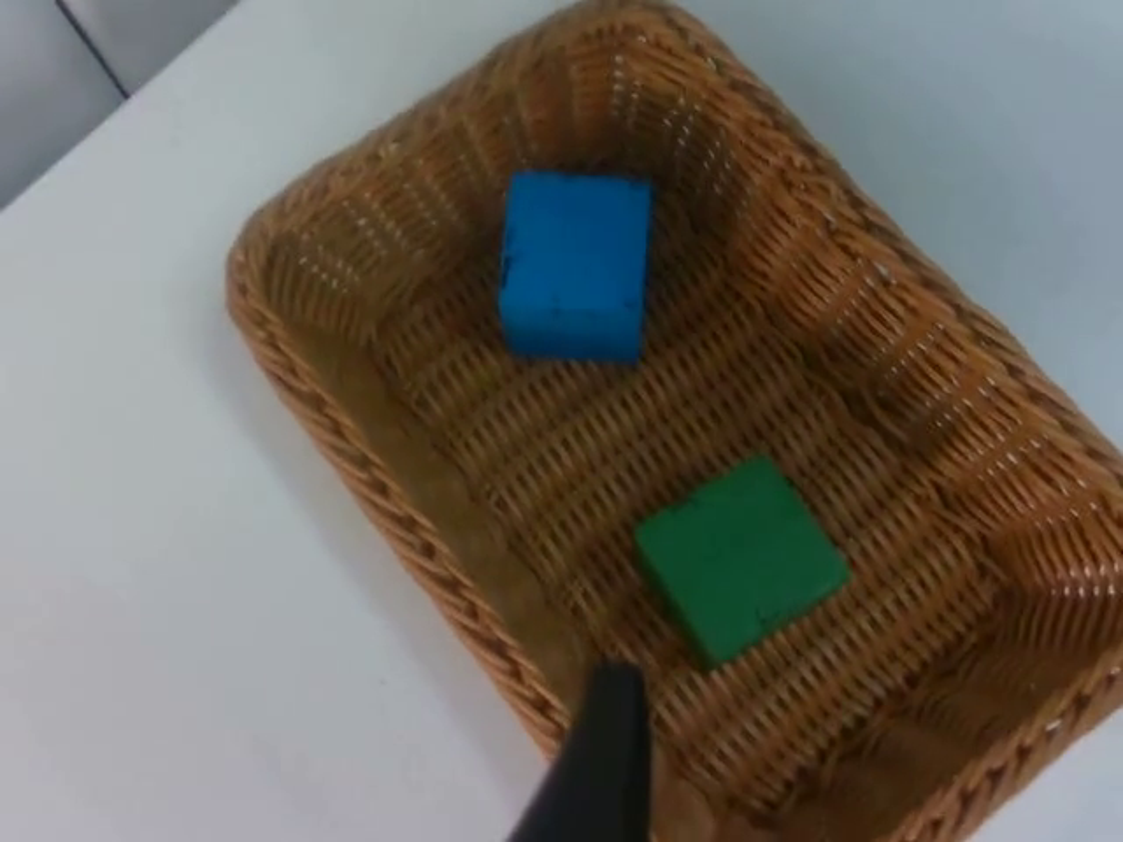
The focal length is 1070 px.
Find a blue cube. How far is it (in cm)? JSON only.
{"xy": [574, 237], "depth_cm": 36.6}
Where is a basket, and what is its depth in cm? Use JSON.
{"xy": [809, 341], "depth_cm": 40.3}
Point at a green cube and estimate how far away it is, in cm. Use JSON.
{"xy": [739, 556], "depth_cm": 33.4}
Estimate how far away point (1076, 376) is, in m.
0.41
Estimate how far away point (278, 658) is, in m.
0.39
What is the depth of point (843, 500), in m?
0.39
